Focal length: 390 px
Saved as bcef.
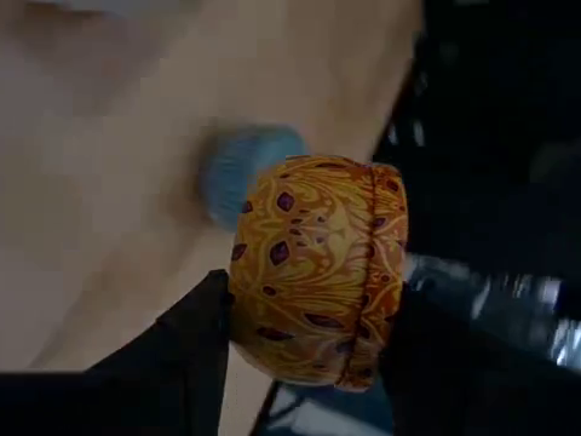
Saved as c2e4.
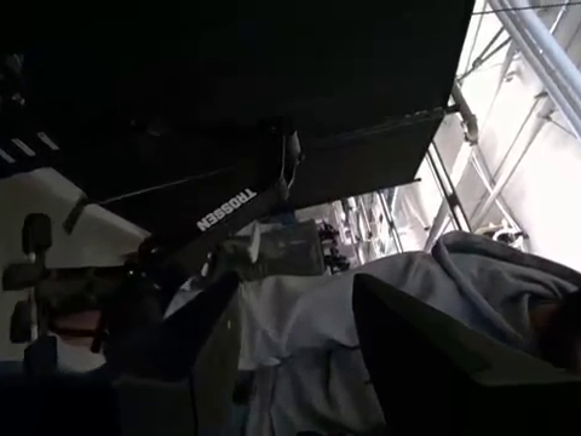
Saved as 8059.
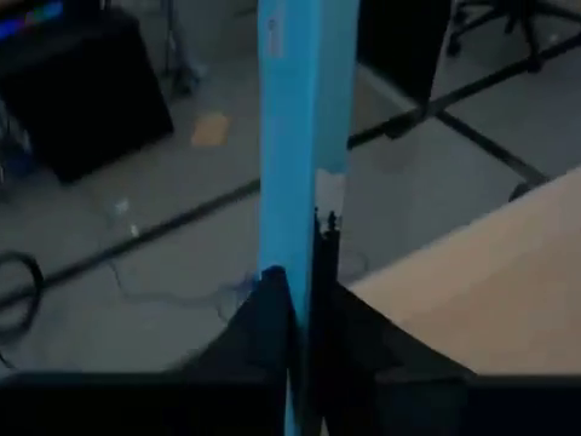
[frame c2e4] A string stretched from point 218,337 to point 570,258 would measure 351 cm.
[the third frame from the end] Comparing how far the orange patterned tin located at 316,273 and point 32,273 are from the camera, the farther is point 32,273.
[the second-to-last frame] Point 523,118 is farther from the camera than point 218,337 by 305 cm.
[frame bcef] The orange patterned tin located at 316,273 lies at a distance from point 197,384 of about 3 cm.
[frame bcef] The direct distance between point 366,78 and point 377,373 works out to 36 cm.
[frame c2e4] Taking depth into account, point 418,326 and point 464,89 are 397 cm apart.
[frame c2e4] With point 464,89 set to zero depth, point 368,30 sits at -245 cm.
